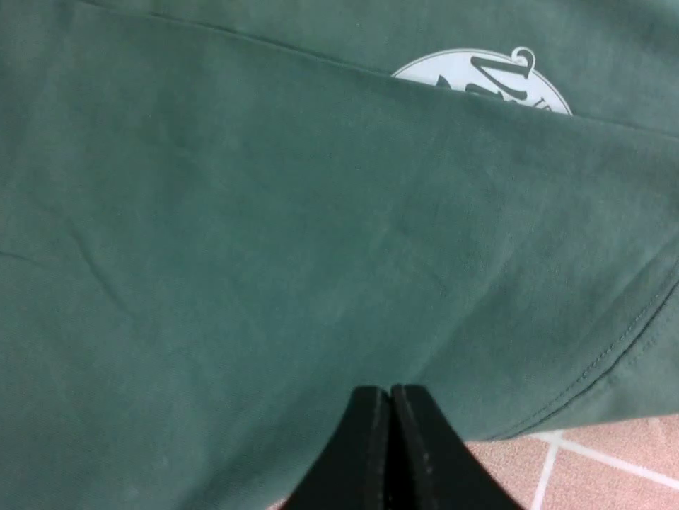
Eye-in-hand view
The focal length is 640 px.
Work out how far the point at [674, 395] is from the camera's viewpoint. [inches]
8.5 in
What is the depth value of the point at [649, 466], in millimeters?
214 mm
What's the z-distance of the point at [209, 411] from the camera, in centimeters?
22.9 cm
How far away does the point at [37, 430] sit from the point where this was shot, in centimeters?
23.5 cm
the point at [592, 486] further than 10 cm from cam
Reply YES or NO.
YES
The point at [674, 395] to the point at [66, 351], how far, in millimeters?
214 mm
